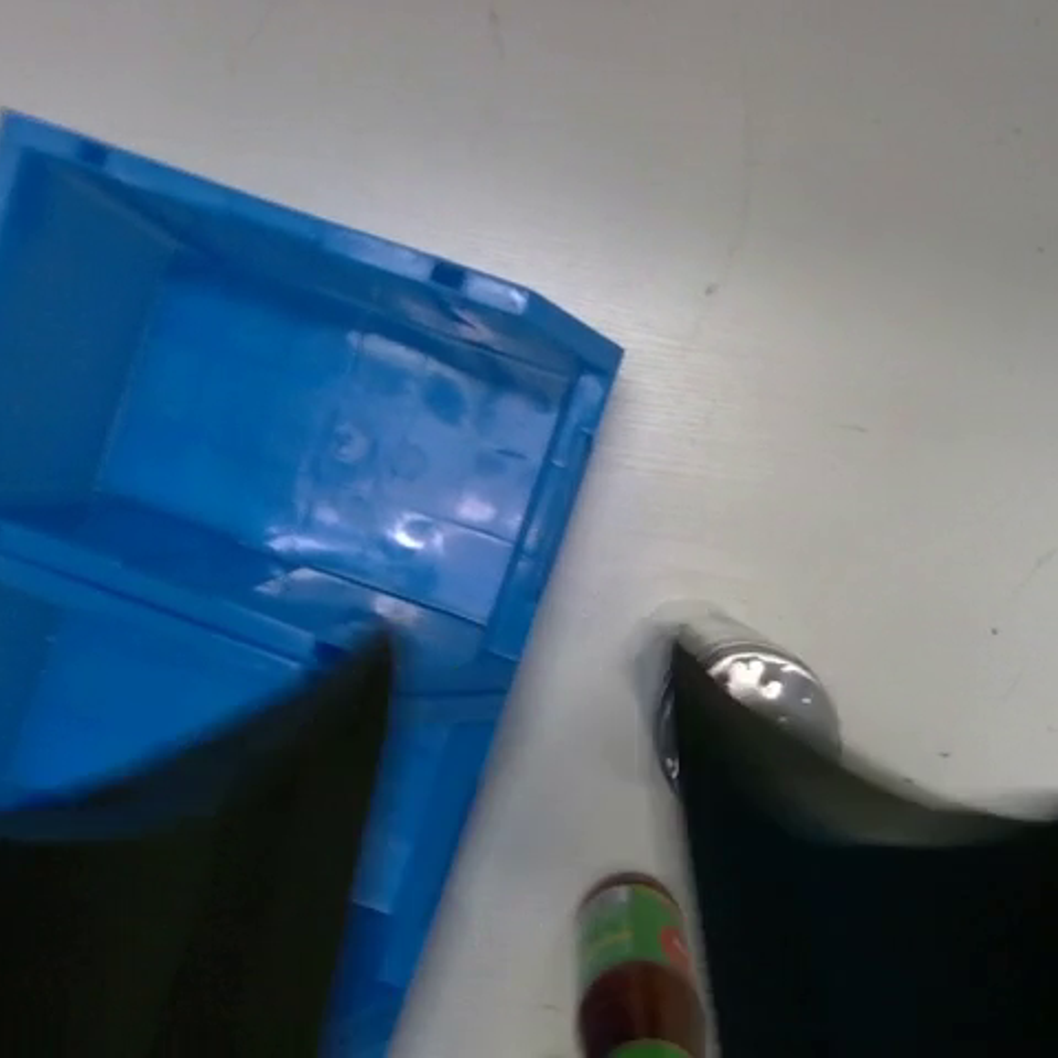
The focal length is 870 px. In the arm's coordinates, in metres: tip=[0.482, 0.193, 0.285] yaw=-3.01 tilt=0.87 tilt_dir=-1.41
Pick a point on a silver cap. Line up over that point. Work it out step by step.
Silver cap: at (768, 682)
Spot straight below the gripper: (572, 567)
Gap right in the image ≈ 0.065 m
Gap up in the image ≈ -0.028 m
Image right, in the arm's axes = (cos(yaw), sin(yaw)) = (cos(-3.01), sin(-3.01)) = (-0.991, -0.131)
Image up, in the arm's axes = (-sin(yaw), cos(yaw)) = (0.131, -0.991)
Move = gap right × image right + gap up × image up = 0.065 × (-0.991, -0.131) + (-0.028) × (0.131, -0.991) = (-0.068, 0.019) m
New position = tip + move = (0.482, 0.193) + (-0.068, 0.019) = (0.414, 0.212) m
Length of the move = √((-0.068)² + 0.019²) = 0.071 m
Lined up before the move (within 0.02 m)? 0.071 ≥ 0.02, so no
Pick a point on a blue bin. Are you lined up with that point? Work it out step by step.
Blue bin: at (192, 439)
Spot straight below the gripper: (572, 567)
Gap right in the image ≈ -0.185 m
Gap up in the image ≈ 0.061 m
Image right, in the arm's axes = (cos(yaw), sin(yaw)) = (cos(-3.01), sin(-3.01)) = (-0.991, -0.131)
Image up, in the arm's axes = (-sin(yaw), cos(yaw)) = (0.131, -0.991)
Move = gap right × image right + gap up × image up = -0.185 × (-0.991, -0.131) + 0.061 × (0.131, -0.991) = (0.191, -0.036) m
New position = tip + move = (0.482, 0.193) + (0.191, -0.036) = (0.673, 0.157) m
Length of the move = √(0.191² + (-0.036)²) = 0.194 m
Lined up (within 0.02 m)? 0.194 ≥ 0.02, so no
